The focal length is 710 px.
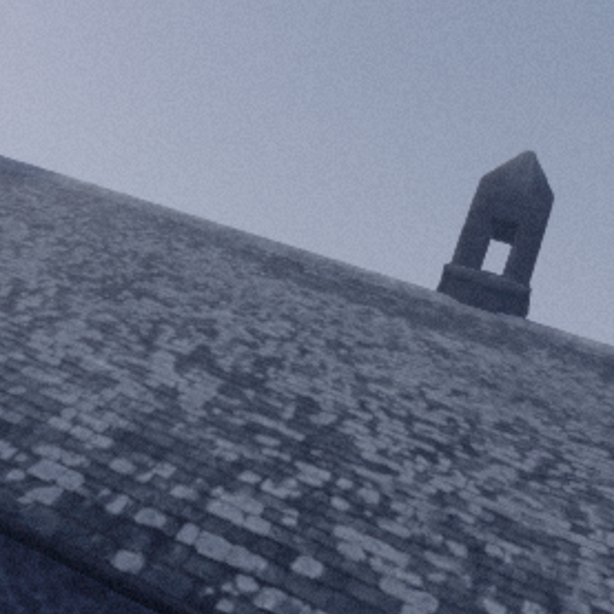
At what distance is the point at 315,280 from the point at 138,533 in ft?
25.7

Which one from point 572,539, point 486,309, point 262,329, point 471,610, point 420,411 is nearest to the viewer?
point 471,610

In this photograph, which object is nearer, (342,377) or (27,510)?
(27,510)

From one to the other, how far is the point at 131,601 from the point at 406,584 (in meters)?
2.98

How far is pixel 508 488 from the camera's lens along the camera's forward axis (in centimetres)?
1005

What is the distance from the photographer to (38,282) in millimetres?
13028

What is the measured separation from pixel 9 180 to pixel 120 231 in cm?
383

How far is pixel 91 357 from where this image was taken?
36.7ft

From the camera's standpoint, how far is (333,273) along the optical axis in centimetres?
1544

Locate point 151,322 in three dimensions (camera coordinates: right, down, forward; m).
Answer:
(-2.66, 0.21, 12.45)

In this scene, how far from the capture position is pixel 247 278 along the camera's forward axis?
1474cm

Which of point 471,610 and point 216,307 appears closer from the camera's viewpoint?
point 471,610

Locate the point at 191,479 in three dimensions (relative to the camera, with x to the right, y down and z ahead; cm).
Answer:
(-142, 211, 919)

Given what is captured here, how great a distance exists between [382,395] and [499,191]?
6.41m

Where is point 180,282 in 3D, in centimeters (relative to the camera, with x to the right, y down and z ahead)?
(-246, -54, 1403)

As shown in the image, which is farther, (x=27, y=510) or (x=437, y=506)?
(x=437, y=506)

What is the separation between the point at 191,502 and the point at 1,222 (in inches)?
355

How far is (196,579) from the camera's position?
7910 millimetres

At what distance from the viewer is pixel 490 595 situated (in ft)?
27.3

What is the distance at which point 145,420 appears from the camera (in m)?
10.1

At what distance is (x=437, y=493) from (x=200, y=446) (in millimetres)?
3222

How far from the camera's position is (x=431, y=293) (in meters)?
15.0

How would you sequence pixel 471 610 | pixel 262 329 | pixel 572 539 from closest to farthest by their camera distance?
pixel 471 610, pixel 572 539, pixel 262 329
